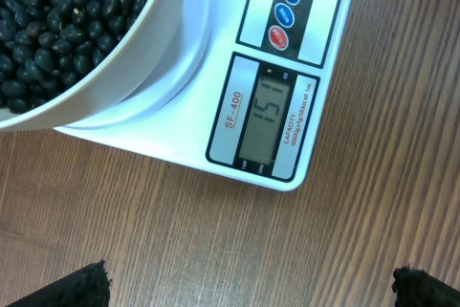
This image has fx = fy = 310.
1. What's the grasp width for the display near [269, 109]? In cm, please.
A gripper closing on the display near [269, 109] needs an opening of about 2.0 cm.
2. Which is more close to camera, the small white rectangular scale near [234, 128] or the white bowl near [113, 80]?
Of the small white rectangular scale near [234, 128] and the white bowl near [113, 80], the one in front from the camera's view is the white bowl.
3. Give me a length estimate for the display near [269, 109]. In cm, please.
The estimate for the length of the display near [269, 109] is 5.1 cm.
4. Give me the range from the camera to the display near [269, 109]. In cm, please.
Relative to the camera, the display near [269, 109] sits at a depth of 18.8 cm.
